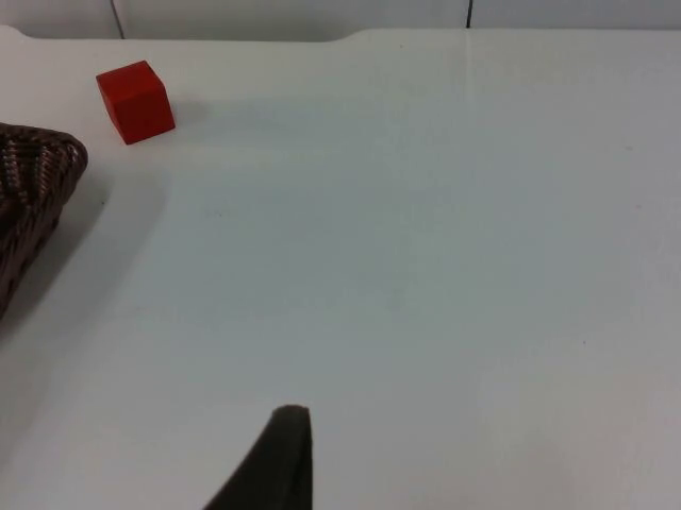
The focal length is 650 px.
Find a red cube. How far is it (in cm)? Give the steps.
Position in the image: (134, 101)
Opposite edges: (124, 66), (148, 138)
Apparent span = √((148 - 124)² + (138 - 66)²) = 76 px
Real span ≈ 6.7 cm
Depth = focal length · real span / apparent span = 650 · 6.7 / 76 = 57.3 cm
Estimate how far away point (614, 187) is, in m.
0.55
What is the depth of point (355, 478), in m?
0.40
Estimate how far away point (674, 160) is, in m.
0.57
